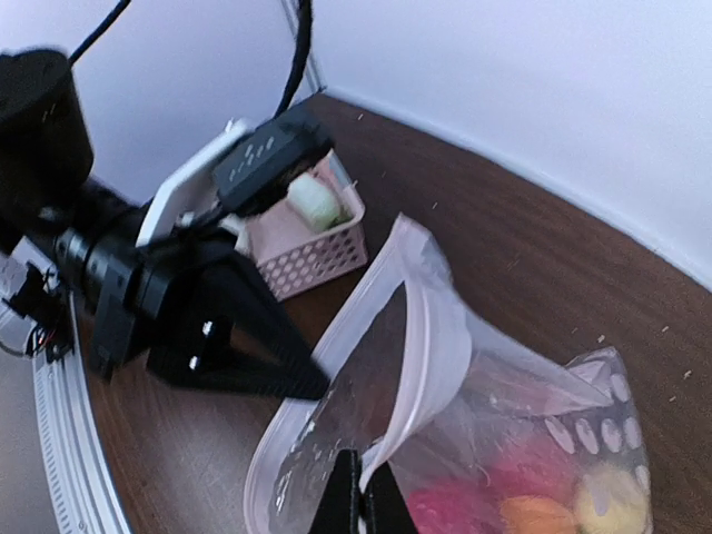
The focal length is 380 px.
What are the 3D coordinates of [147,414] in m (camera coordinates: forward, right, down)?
(0.400, -0.271, 0.189)

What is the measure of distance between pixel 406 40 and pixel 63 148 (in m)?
0.582

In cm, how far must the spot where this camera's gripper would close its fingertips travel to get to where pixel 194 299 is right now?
11.1

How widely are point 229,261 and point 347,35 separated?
0.666 m

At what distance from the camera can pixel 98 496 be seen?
1.087ft

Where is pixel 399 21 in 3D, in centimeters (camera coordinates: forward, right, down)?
(54.2, 6.4, -40.8)

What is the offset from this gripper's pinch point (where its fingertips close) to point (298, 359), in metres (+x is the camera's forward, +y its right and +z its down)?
(0.082, -0.031, -0.009)

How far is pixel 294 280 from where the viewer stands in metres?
0.443

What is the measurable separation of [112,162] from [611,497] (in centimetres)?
94.5

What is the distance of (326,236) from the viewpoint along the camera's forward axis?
1.339 ft

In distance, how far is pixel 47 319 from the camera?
509 mm

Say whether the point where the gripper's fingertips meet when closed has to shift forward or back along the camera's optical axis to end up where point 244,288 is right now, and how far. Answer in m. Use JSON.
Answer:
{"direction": "forward", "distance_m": 0.082}

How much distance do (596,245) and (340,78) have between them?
0.641 meters

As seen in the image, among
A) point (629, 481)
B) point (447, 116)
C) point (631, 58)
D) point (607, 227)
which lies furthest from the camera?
point (447, 116)

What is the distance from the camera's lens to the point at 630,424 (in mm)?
268

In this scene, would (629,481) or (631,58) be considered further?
(631,58)

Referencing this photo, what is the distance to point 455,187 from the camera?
527mm

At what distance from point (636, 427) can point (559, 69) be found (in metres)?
0.416

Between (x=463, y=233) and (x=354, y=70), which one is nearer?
(x=463, y=233)

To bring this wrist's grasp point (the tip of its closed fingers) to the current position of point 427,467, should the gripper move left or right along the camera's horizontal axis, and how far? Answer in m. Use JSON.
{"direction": "right", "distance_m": 0.041}

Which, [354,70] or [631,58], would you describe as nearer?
[631,58]

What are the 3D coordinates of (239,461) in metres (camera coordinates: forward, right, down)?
(0.346, -0.128, 0.206)

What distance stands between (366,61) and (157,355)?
0.690 m

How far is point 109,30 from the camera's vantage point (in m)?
0.511

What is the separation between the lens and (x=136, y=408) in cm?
40.7

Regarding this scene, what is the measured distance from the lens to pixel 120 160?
26.32 inches

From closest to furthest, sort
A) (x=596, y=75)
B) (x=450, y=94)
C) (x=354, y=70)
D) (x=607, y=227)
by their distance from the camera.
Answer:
(x=596, y=75) → (x=607, y=227) → (x=450, y=94) → (x=354, y=70)
